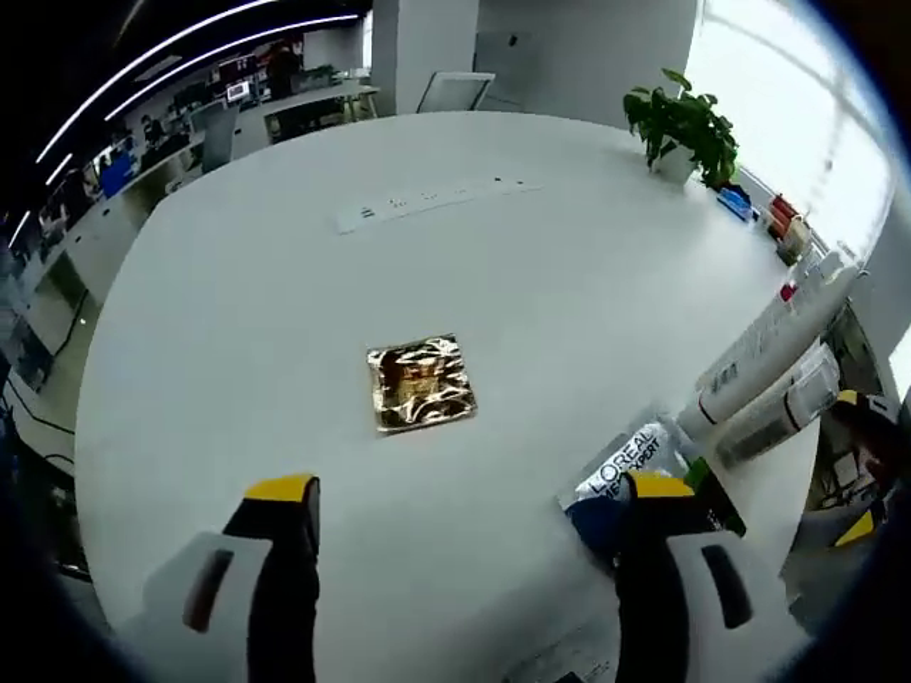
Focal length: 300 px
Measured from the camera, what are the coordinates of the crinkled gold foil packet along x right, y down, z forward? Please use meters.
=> -0.027, 0.028, 0.196
